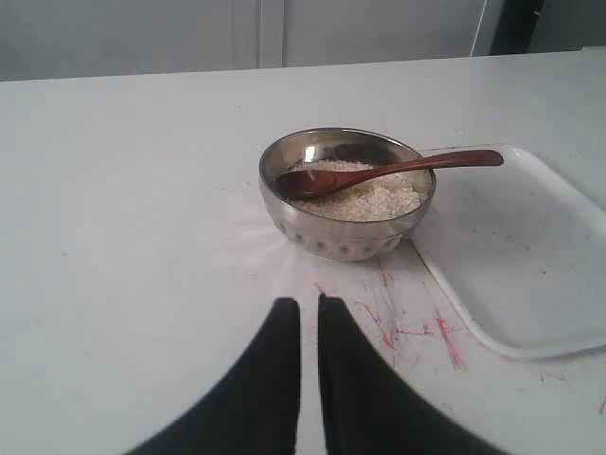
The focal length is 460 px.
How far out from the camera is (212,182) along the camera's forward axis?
1.688ft

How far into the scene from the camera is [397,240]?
380 mm

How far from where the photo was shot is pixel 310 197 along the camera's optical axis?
0.434 metres

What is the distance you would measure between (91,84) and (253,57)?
1.126ft

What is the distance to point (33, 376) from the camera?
1.061ft

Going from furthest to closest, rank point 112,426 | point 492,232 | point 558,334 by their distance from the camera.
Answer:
1. point 492,232
2. point 558,334
3. point 112,426

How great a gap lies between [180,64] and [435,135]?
21.67 inches

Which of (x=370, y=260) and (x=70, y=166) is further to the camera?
(x=70, y=166)

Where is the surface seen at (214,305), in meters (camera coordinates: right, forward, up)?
(-0.070, 0.376, -0.080)

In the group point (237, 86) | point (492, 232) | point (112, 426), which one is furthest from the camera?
point (237, 86)

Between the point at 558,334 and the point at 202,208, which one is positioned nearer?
the point at 558,334

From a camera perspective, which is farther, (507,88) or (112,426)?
(507,88)

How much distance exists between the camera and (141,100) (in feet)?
2.191

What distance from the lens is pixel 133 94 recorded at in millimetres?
680

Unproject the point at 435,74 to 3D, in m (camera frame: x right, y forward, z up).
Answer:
(0.227, 0.795, 0.224)

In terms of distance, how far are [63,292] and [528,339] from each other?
373mm

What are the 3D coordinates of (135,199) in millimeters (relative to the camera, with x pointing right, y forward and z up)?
(-172, 486, 7)

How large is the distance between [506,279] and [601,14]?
101.8 cm

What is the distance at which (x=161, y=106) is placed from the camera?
2.147 ft

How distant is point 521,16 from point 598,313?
89.4 cm

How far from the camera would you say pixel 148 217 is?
46.3 centimetres

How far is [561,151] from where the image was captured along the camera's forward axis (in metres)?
0.605

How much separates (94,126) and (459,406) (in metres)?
0.525
